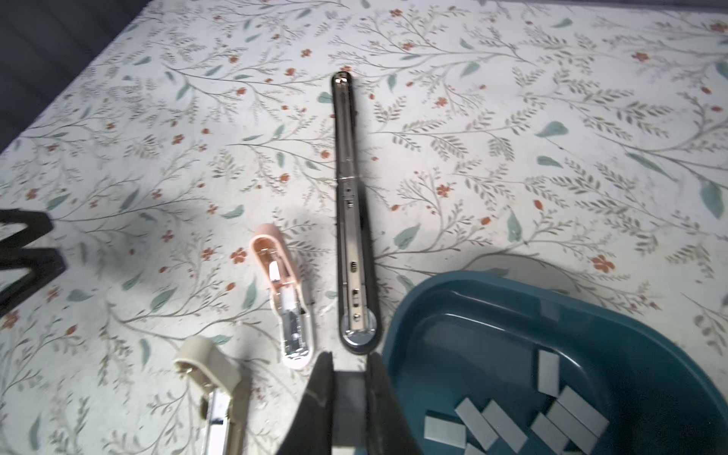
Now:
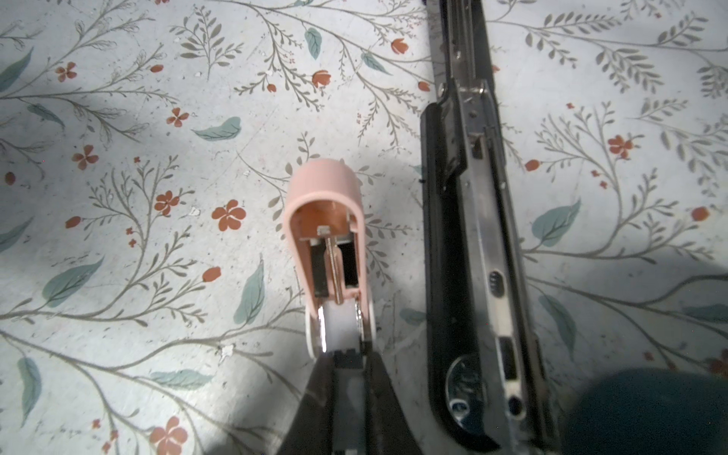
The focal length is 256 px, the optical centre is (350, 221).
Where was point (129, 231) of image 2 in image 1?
[189, 270]
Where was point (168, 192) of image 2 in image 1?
[208, 248]
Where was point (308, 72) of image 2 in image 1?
[278, 175]
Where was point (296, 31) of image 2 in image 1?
[271, 154]
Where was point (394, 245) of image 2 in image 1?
[322, 259]
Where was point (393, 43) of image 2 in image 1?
[321, 153]
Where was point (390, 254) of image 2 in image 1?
[320, 264]
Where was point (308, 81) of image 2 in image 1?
[278, 180]
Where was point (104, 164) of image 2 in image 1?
[176, 238]
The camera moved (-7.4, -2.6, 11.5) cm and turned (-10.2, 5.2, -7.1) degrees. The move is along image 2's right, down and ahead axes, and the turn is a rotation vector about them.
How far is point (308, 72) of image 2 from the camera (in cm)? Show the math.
Same point in image 1: (278, 175)
Lens distortion: small, but non-square pixels can throw off triangulation
Depth by eye ≈ 15.7 cm
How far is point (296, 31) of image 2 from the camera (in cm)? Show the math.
Same point in image 1: (271, 154)
Lens distortion: small, but non-square pixels can throw off triangulation
Depth by eye ≈ 16.5 cm
